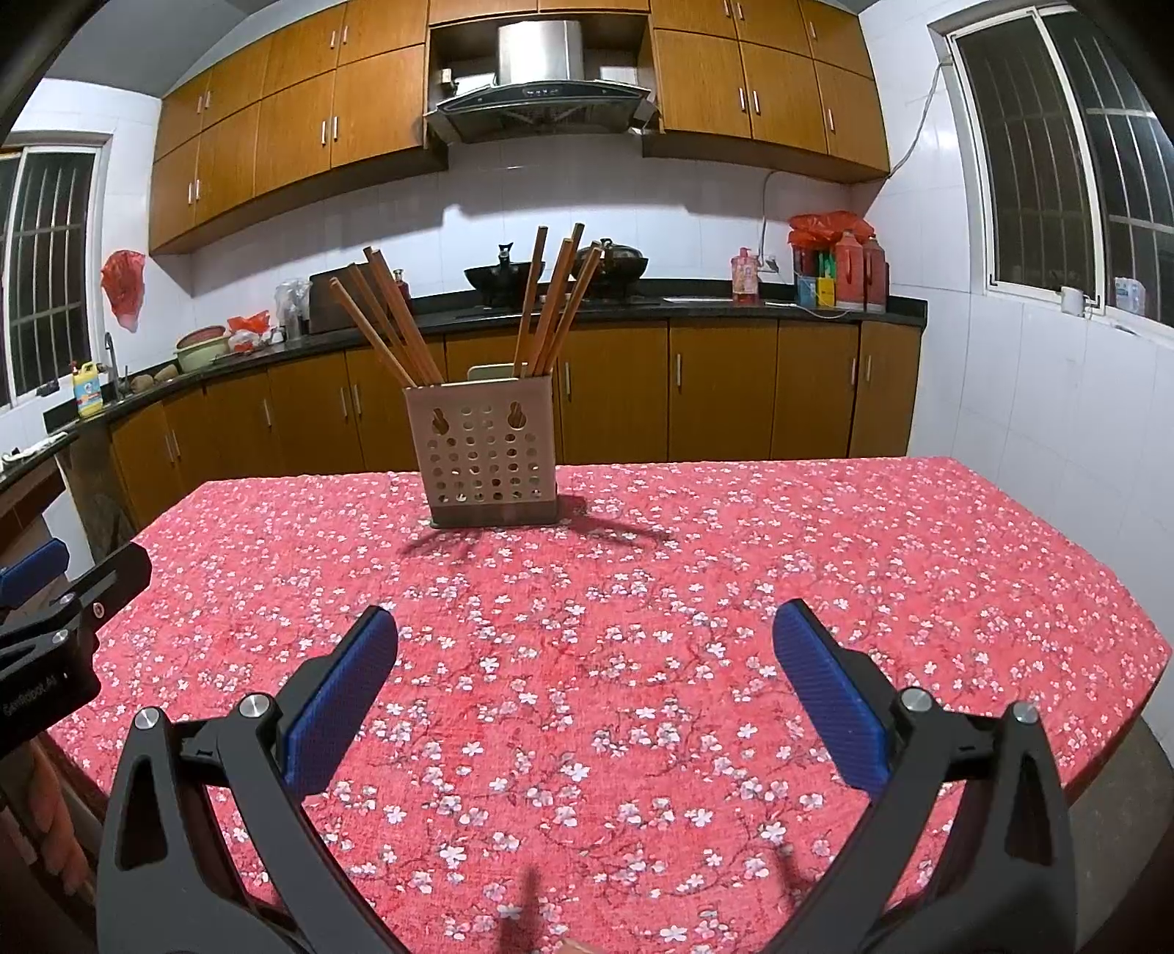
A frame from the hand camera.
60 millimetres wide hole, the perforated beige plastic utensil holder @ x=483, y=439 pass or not nope
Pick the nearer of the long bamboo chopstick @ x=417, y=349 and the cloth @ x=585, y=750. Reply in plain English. The cloth, by the look of it.
